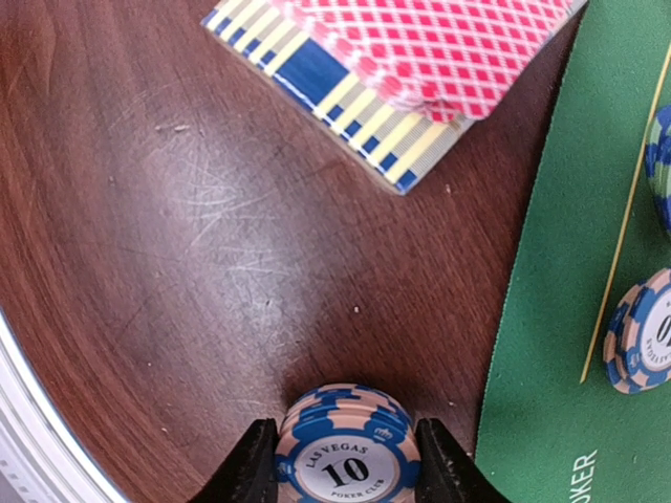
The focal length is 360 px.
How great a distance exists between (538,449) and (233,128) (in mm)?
145

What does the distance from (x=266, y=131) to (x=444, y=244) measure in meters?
0.057

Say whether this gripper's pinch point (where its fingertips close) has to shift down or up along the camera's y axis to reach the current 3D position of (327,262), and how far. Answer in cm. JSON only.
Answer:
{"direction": "up", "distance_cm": 5.1}

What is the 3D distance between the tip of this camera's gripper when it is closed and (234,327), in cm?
4.7

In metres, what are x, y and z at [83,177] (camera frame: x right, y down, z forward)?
(-0.088, -0.024, 0.098)

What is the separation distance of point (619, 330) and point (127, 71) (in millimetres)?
175

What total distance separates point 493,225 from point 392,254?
29mm

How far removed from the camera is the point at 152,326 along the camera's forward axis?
0.341 feet

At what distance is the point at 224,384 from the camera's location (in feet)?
0.344

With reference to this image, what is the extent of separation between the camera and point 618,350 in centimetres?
8.3

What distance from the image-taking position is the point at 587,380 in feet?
0.309

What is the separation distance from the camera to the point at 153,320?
103mm

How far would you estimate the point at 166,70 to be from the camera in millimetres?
91

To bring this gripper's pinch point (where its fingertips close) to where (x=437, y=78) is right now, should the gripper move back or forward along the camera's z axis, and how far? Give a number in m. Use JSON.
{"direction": "back", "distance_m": 0.039}

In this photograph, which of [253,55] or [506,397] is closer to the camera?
[253,55]

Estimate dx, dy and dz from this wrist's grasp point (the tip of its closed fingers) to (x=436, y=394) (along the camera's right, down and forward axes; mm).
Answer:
(28, -10, 8)

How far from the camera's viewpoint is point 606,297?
0.294 feet

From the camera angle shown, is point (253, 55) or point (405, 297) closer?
point (253, 55)

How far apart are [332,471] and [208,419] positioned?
0.054 metres

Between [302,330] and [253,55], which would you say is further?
[302,330]

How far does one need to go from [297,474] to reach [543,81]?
0.415 feet

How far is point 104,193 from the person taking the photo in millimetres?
98

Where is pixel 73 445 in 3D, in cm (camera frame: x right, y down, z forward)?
(-12.8, 9.5, 11.9)

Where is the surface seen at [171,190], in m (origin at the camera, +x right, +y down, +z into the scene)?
(-0.050, -0.017, 0.096)

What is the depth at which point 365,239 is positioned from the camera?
0.095 meters
